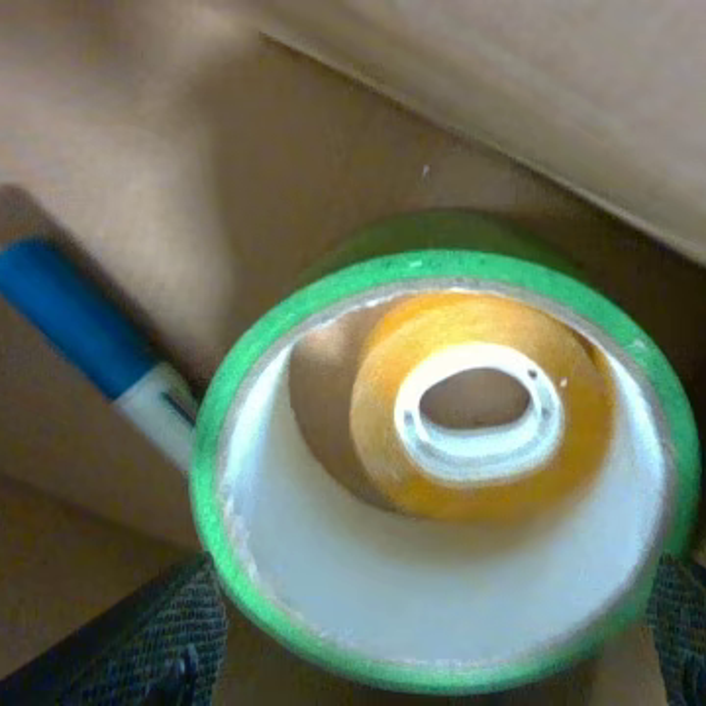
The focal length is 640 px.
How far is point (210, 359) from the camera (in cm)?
15.6
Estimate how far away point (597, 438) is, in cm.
14.5
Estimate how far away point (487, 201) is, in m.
0.145
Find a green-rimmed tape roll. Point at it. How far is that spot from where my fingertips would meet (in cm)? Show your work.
Where the fingertips would meet: pixel (440, 584), depth: about 9.5 cm
Green-rimmed tape roll: pixel (297, 546), depth: about 13.8 cm
Ahead = object depth - fingertip depth = 13.8 - 9.5 = 4.3 cm
Right of the fingertips: about -3.1 cm
Down from the fingertips: about 0.7 cm
Total distance = sqrt(ahead^2 + right^2 + down^2) = sqrt(4.3^2 + (-3.1)^2 + 0.7^2) = 5.3 cm
